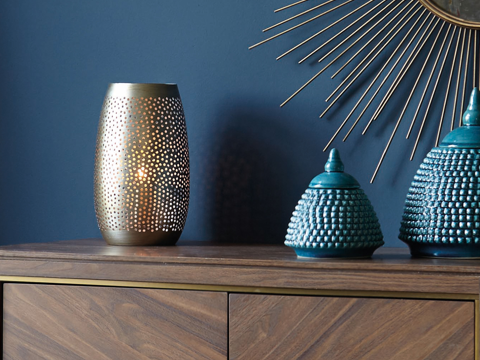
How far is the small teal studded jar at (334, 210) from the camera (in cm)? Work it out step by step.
Opposite edges: (334, 148), (333, 258)
Actual span ≈ 18.8 cm
Span in pixels = √((334 − 333)² + (258 − 148)²) = 110 px
Focal length ≈ 1610 px
Distance from the camera = focal length × actual span ÷ span in pixels = 1610 × 18.8 ÷ 110 = 275.2 cm
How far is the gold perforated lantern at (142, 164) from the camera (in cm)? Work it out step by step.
Opposite edges: (142, 83), (141, 245)
Actual span ≈ 30.6 cm
Span in pixels = √((142 − 141)² + (245 − 83)²) = 162 px
Distance from the camera = focal length × actual span ÷ span in pixels = 1610 × 30.6 ÷ 162 = 304.1 cm
